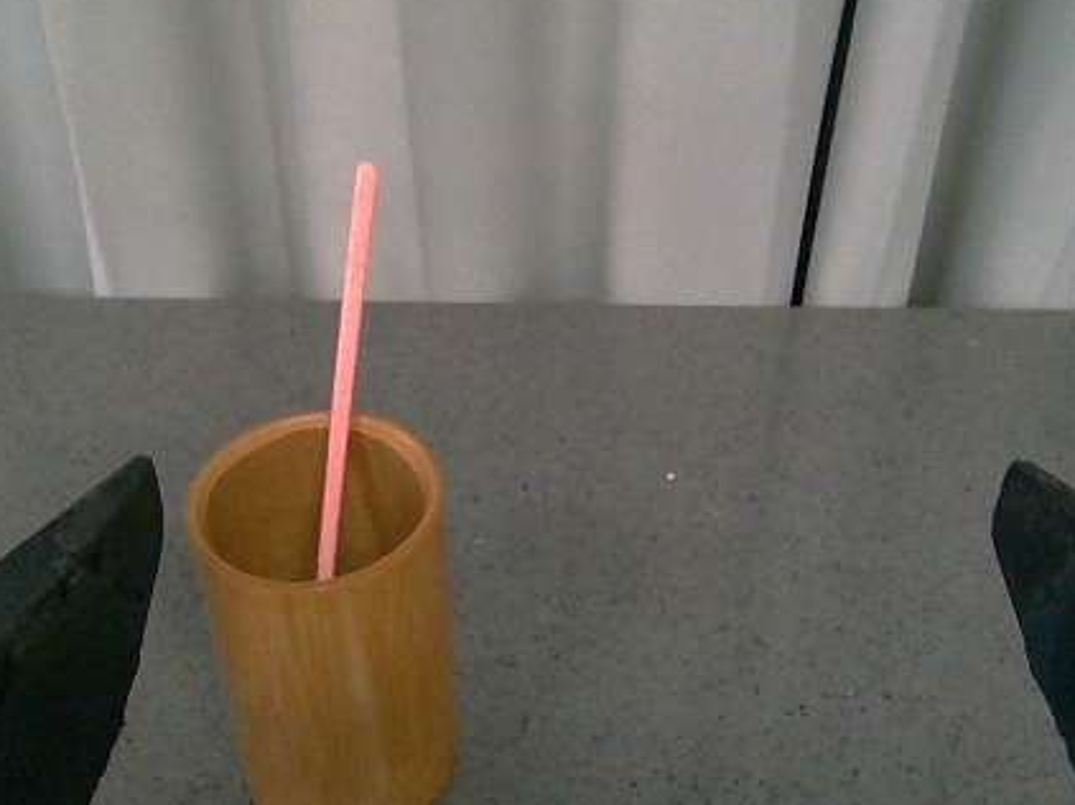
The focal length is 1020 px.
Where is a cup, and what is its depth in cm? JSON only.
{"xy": [334, 666], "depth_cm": 29.9}
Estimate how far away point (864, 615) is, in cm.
43.8
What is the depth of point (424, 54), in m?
0.573
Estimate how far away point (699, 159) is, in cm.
60.8
